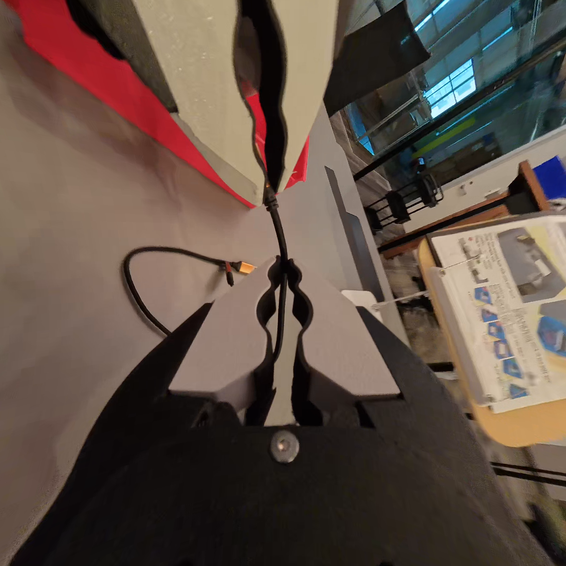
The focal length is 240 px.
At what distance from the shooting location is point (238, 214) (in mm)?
353

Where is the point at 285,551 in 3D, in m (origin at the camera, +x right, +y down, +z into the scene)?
(0.000, 0.042, 0.037)

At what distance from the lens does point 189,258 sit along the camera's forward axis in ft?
0.90

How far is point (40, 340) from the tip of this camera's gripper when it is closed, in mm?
185

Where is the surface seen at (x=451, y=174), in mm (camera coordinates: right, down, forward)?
(3070, -1971, 4320)

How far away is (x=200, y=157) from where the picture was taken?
0.980 ft

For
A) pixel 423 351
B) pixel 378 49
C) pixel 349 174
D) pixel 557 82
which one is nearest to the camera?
pixel 349 174

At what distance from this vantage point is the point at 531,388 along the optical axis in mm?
354

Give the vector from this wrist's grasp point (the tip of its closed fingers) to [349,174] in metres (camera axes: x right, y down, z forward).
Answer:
(0.212, -0.331, 0.605)

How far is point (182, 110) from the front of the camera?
3.01 inches

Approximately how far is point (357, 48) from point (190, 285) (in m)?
1.38

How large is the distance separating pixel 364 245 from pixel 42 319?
648 millimetres

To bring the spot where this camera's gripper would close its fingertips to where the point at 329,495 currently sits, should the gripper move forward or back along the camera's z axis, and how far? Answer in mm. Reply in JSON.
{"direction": "back", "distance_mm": 109}

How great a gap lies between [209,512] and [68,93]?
1.174 ft

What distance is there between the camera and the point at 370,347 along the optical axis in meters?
0.08

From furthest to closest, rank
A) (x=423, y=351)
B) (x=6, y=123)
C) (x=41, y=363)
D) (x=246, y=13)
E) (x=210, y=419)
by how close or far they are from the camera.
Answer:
(x=423, y=351), (x=6, y=123), (x=41, y=363), (x=246, y=13), (x=210, y=419)

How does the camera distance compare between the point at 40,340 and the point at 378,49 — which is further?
the point at 378,49

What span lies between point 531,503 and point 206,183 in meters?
3.53

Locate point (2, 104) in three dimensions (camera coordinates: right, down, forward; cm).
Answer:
(-23.1, -14.7, 19.5)

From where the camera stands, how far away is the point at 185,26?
65mm

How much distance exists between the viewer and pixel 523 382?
356 millimetres

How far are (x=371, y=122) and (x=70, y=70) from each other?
4.97 meters

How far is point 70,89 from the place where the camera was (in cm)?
23.6

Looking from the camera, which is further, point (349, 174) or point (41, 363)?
point (349, 174)

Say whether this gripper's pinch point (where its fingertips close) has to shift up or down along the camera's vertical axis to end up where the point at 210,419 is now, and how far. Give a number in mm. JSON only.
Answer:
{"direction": "down", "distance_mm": 49}

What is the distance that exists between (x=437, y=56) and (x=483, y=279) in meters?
6.16

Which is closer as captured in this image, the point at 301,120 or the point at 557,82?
the point at 301,120
